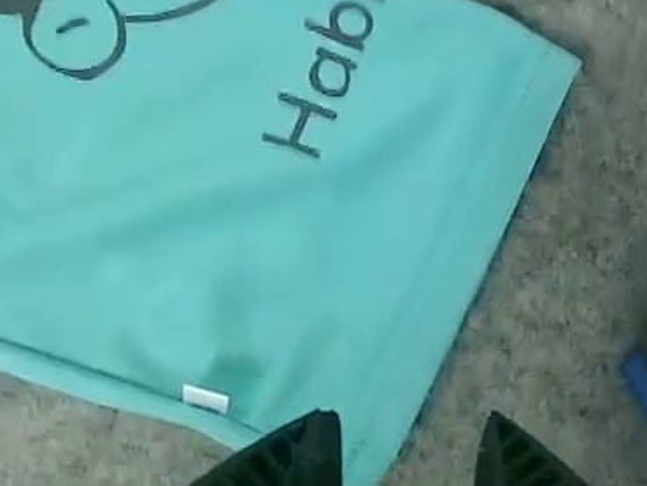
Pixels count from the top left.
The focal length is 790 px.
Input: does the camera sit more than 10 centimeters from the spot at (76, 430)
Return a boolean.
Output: true
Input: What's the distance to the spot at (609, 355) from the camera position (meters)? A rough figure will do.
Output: 0.25 meters
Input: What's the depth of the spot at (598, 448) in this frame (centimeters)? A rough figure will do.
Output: 26 centimeters
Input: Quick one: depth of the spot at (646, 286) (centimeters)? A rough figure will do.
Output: 25 centimeters
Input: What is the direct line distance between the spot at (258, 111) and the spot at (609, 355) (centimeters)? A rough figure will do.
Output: 14 centimeters
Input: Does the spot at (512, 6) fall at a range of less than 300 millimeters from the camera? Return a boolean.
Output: true
